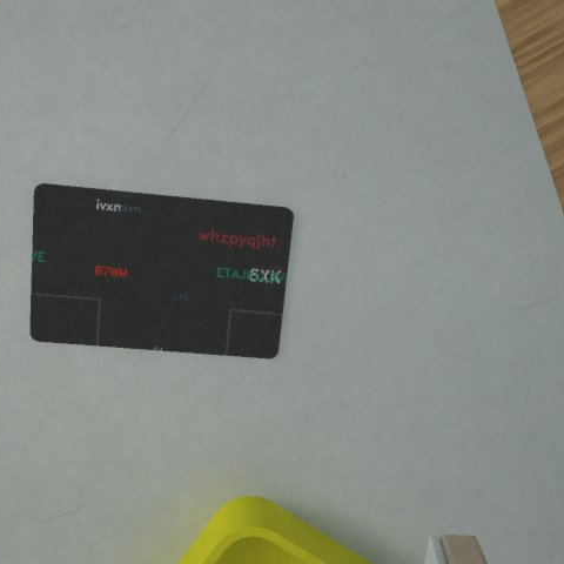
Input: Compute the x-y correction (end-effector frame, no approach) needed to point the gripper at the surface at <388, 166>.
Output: right 5.1 cm, then up 3.2 cm
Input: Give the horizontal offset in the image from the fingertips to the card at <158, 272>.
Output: left 2.7 cm
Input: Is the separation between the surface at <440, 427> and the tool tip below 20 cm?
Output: yes
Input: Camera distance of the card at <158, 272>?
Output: 21.0 cm
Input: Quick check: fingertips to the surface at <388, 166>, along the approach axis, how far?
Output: 12.9 cm
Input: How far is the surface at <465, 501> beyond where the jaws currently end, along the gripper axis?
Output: 9.8 cm
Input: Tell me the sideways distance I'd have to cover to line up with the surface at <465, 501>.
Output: right 8.7 cm
